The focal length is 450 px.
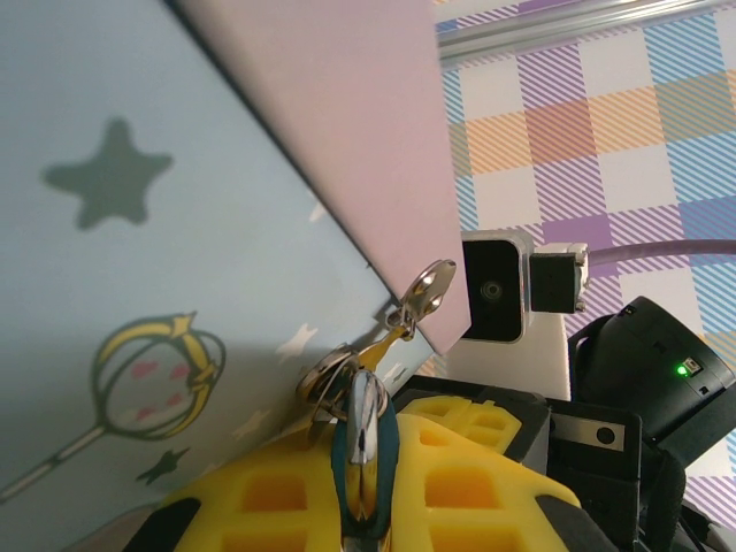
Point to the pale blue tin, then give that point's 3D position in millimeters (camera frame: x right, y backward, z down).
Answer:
(173, 288), at (-22, -52, 1)

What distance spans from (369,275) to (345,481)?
3.4cm

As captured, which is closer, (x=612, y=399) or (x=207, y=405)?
(x=207, y=405)

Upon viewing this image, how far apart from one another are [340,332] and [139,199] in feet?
0.151

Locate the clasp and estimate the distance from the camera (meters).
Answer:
[428, 282], 0.098 meters

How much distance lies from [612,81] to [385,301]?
72.8 cm

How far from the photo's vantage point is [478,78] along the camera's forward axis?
702 mm

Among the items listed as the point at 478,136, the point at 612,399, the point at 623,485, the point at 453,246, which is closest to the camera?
the point at 453,246

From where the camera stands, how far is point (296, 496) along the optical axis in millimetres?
69

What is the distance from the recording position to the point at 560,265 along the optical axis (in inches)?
6.68

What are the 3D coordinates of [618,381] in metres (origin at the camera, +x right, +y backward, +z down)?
(0.127, -0.221, 0.051)

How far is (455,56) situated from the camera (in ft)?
2.280

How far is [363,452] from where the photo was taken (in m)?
0.065

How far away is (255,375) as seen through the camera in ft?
0.229

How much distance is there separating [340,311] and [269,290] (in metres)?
0.019

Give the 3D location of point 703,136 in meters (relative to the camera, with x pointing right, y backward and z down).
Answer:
(0.467, -0.610, -0.193)

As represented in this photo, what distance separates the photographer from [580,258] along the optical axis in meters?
0.171

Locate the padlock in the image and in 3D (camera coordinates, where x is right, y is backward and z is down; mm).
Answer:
(366, 420), at (1, -68, 21)

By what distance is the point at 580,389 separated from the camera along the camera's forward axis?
0.756ft

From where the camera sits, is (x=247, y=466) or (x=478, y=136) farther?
(x=478, y=136)
